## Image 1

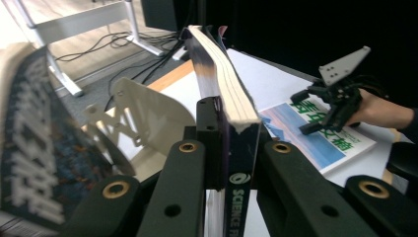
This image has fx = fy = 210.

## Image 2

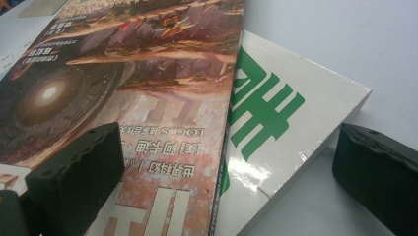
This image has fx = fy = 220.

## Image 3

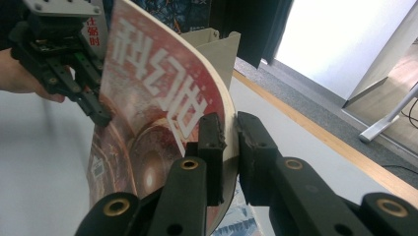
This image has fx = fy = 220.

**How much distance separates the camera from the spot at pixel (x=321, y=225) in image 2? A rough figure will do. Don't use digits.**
Eighty-five millimetres.

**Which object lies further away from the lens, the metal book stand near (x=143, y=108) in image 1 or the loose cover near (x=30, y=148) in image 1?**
The metal book stand.

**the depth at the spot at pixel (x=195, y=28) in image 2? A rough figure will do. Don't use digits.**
One hundred thirty-five millimetres.

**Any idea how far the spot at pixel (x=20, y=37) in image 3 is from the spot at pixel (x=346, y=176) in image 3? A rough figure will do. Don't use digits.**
Five hundred millimetres.

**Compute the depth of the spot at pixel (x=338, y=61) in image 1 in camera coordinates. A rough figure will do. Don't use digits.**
Three hundred ninety-one millimetres.

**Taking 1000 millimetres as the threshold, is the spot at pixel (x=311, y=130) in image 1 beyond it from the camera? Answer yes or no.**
No.

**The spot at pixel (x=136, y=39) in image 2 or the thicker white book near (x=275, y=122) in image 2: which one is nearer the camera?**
The thicker white book near (x=275, y=122) in image 2.

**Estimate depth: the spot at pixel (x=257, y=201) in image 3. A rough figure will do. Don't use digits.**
Seventy-eight millimetres.

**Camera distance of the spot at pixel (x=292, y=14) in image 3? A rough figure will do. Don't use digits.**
One thousand seven hundred fourteen millimetres.

